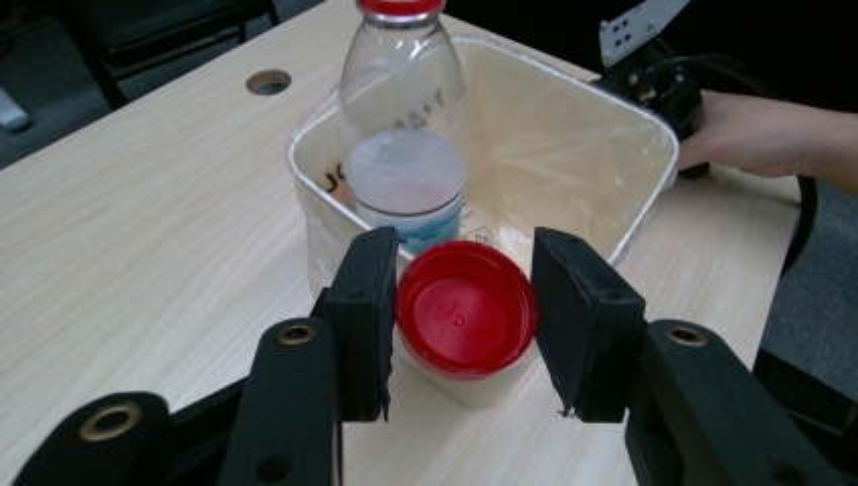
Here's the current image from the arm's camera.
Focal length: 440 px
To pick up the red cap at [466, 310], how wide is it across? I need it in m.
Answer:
0.028
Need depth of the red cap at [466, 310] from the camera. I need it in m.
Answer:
0.090
